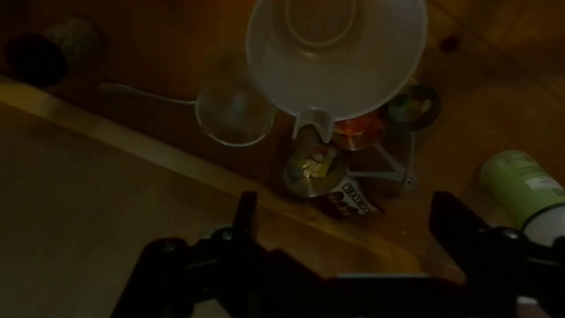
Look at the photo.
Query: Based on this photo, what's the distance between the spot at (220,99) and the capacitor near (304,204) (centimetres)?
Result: No capacitor in view, so I can't say.
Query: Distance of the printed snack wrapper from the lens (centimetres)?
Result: 47.2 centimetres.
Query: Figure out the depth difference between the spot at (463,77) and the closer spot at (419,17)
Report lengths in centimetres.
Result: 16.2 centimetres.
